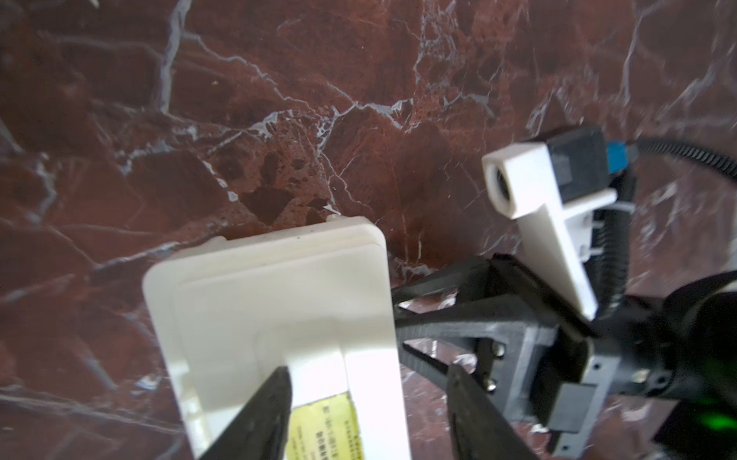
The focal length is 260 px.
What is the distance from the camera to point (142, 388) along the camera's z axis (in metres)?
0.16

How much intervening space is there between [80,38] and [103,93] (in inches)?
0.99

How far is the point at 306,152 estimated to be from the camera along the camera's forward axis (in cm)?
17.9

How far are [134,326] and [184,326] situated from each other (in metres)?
0.10

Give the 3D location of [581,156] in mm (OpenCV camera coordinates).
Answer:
(97, -31, 121)

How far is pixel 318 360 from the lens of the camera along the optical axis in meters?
0.10

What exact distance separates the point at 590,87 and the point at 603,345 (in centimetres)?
25.7

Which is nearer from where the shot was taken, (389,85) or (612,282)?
(612,282)

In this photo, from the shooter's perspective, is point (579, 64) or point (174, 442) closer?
point (174, 442)

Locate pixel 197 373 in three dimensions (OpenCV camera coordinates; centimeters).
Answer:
(-6.2, 4.9, 9.6)

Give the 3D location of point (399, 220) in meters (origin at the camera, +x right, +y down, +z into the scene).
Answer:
(0.024, -0.007, 0.209)

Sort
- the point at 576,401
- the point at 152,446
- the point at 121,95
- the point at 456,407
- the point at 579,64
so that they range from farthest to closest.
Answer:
the point at 579,64 → the point at 152,446 → the point at 121,95 → the point at 576,401 → the point at 456,407

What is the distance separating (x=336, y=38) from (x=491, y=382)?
217mm

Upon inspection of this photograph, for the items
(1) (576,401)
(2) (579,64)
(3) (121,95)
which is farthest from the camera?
(2) (579,64)

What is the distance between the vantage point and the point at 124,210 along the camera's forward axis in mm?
149

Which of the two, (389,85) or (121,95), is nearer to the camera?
(121,95)

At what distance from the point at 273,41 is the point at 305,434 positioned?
0.20 metres

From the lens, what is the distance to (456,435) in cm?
8.4

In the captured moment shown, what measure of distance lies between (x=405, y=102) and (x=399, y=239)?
9.7cm

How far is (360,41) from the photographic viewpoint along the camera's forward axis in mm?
181

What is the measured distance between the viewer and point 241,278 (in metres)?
0.09

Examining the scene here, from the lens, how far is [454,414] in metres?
0.09

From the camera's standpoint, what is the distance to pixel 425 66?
7.85 inches
